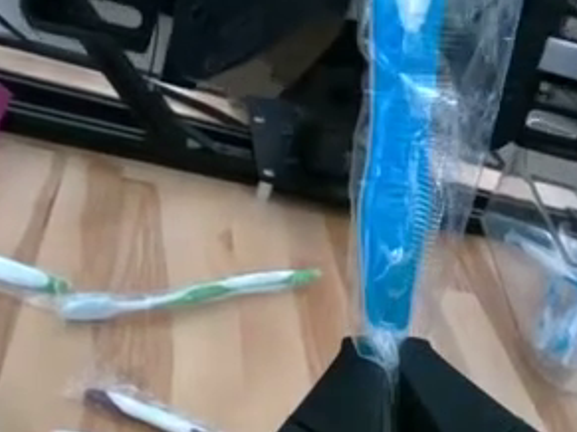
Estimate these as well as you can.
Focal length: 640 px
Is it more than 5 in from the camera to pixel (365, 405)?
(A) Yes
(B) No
B
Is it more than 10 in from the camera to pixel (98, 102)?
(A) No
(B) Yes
B
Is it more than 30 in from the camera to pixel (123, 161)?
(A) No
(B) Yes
A
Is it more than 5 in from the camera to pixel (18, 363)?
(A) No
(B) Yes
B
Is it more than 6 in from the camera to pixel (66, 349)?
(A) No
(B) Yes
B
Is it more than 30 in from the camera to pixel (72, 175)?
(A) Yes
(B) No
B
